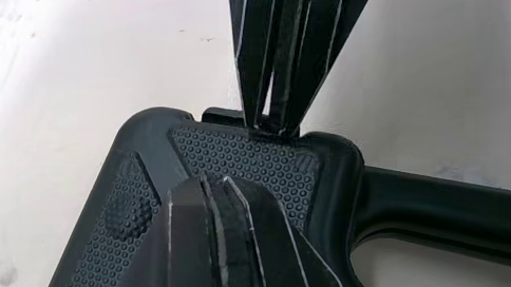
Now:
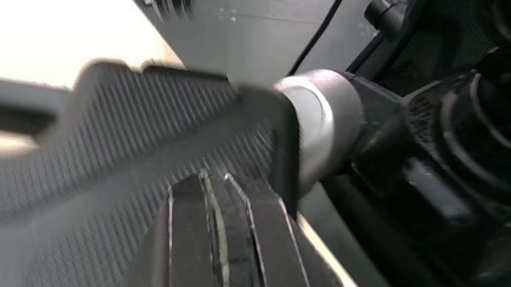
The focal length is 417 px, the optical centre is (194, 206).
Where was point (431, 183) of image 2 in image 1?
out of view
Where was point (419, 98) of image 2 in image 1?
out of view
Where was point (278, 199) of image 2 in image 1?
on the gripper
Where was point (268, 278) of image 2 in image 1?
on the gripper
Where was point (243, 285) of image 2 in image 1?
on the gripper
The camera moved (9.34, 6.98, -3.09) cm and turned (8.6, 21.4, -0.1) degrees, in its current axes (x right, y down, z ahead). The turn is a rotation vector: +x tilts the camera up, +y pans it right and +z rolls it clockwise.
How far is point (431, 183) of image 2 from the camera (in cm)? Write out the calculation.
In image 1: out of view, so can't triangulate
Estimated depth: about 27.3 cm
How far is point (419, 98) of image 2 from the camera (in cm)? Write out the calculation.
In image 1: out of view, so can't triangulate
Estimated depth: about 29.0 cm
